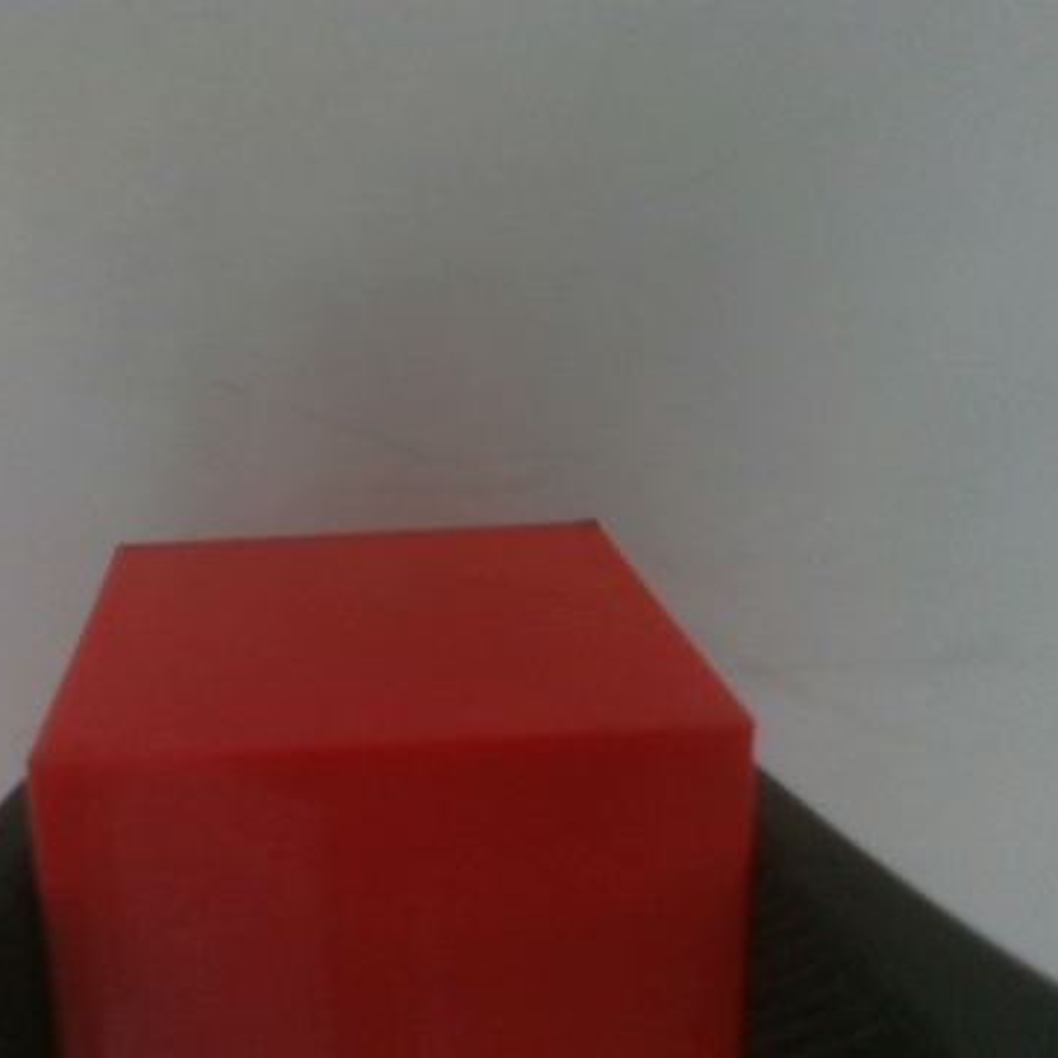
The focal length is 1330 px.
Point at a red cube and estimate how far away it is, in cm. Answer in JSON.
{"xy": [392, 765], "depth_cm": 9.4}
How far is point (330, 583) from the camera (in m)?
0.130
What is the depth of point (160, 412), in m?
0.157
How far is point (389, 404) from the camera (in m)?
0.161
